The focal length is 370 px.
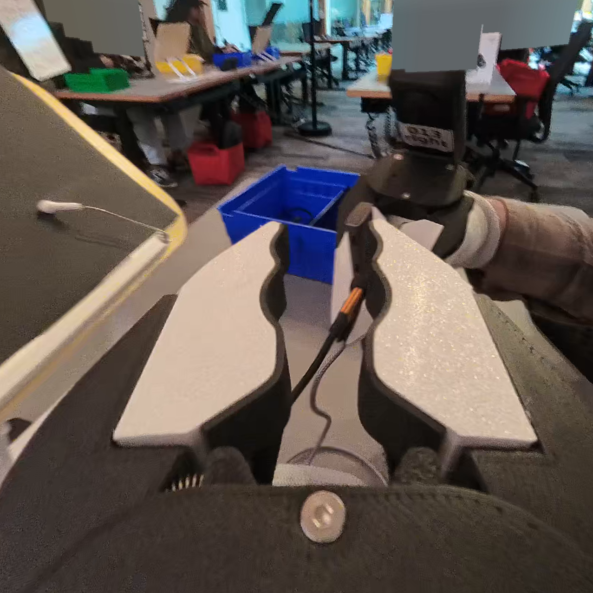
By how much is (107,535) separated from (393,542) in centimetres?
3.6

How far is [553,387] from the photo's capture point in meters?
0.069

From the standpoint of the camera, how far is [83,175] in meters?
0.351

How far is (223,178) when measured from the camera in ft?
9.153

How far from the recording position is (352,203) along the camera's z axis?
268 millimetres

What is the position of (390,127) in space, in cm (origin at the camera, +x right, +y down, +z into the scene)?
(88.2, -159.4, 327.3)

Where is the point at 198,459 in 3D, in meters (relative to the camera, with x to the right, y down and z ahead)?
(-0.016, 0.027, 0.068)

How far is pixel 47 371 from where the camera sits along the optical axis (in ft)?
0.874

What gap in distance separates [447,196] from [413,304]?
18.9cm

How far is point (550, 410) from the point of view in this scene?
0.214ft

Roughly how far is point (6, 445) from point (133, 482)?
0.937ft

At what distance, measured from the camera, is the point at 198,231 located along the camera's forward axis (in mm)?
732

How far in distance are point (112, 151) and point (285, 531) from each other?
42.7cm

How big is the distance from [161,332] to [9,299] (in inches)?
9.48

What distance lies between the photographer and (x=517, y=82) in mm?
2024

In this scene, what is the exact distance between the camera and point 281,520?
5.2cm

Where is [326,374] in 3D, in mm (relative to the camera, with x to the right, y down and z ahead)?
(37, 86, 443)
